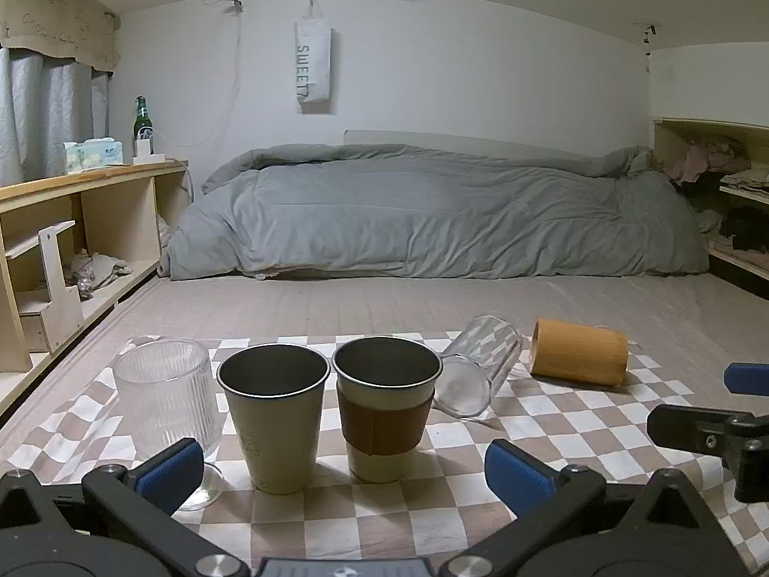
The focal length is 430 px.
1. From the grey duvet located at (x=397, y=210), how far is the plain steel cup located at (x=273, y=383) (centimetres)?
Around 92.6 centimetres, point to point.
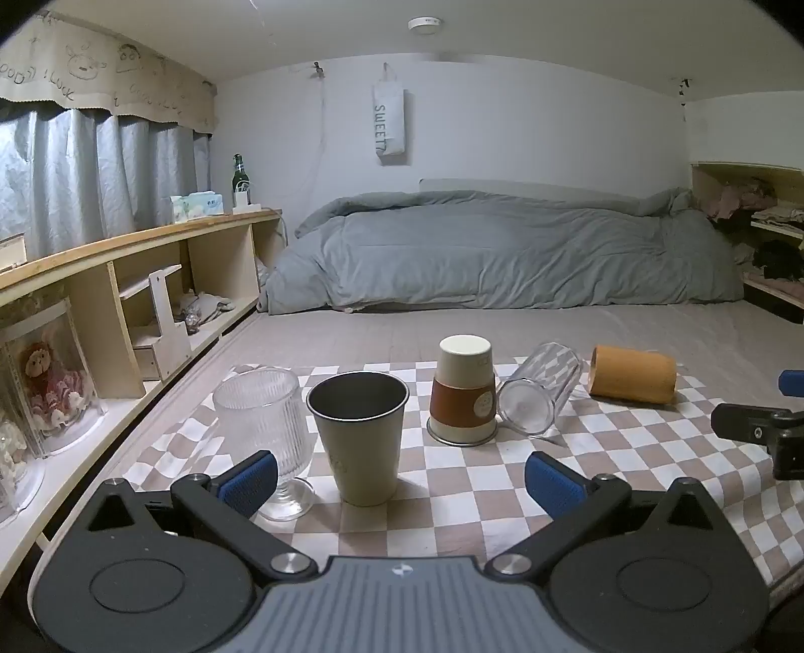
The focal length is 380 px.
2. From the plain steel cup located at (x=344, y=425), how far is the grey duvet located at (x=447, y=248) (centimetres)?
Around 97.1 centimetres, point to point.
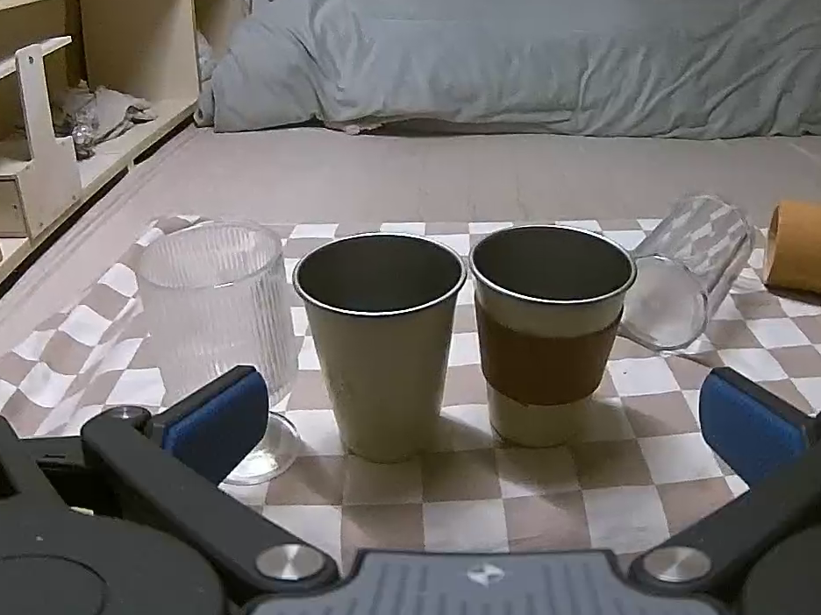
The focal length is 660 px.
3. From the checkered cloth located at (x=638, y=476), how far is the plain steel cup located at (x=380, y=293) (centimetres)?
Around 17.2 centimetres, point to point.
